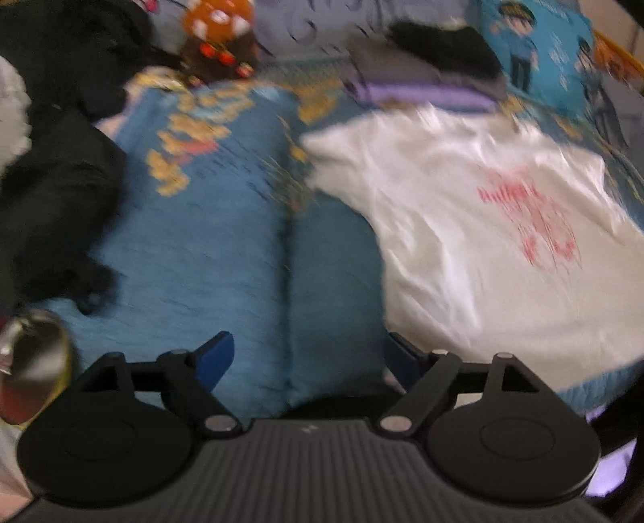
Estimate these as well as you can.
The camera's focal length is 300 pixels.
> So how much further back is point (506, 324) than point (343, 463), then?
216 millimeters
